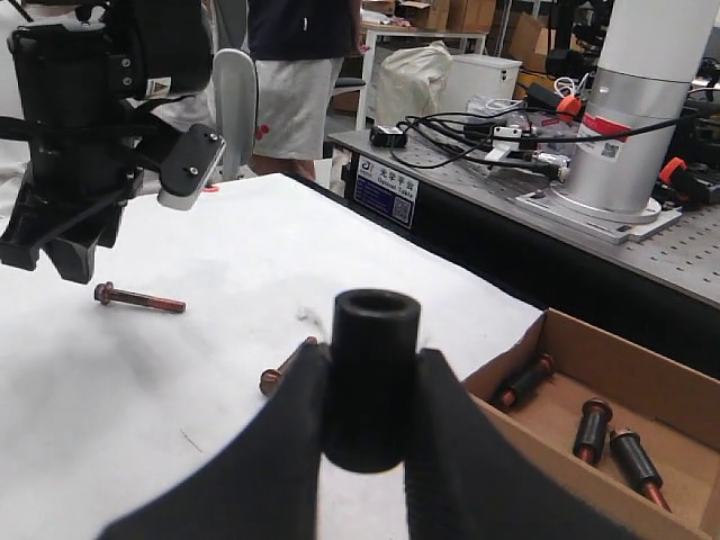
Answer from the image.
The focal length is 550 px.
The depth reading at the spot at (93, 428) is fourteen inches.
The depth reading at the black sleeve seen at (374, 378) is four inches.
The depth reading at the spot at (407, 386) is four inches.
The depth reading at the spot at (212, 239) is twenty-three inches.
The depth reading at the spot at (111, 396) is fifteen inches.
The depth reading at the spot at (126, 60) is twelve inches.
